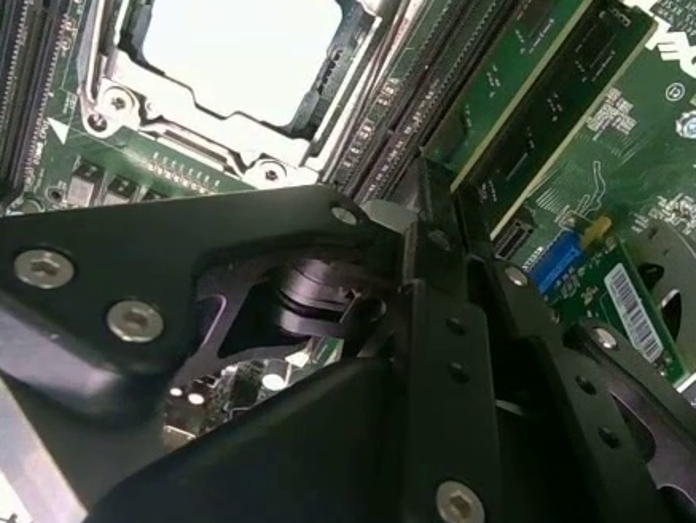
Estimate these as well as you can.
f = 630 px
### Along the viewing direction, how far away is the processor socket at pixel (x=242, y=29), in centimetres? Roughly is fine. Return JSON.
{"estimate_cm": 16}

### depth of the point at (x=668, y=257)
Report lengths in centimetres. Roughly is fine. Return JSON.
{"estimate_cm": 15}

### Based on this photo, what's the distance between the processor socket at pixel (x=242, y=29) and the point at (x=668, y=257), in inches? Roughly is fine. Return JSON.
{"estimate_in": 5}

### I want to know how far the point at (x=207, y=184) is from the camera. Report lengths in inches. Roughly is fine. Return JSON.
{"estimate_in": 8}

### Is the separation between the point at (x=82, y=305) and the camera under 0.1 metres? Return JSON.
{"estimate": true}

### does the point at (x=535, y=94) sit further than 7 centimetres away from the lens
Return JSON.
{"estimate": true}

